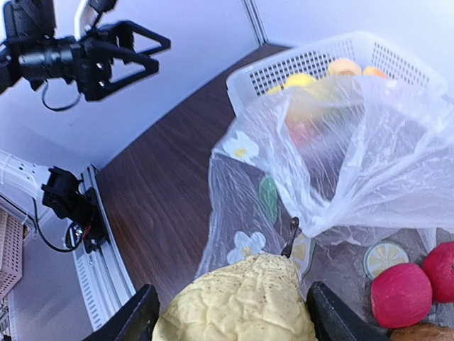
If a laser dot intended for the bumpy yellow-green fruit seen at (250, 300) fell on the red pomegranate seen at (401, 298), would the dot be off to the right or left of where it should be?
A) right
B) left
A)

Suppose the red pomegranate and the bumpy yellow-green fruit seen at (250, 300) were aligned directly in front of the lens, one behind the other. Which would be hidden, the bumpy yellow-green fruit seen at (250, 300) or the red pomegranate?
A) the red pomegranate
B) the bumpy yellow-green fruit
A)

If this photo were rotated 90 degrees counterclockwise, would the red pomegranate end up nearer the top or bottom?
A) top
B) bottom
A)

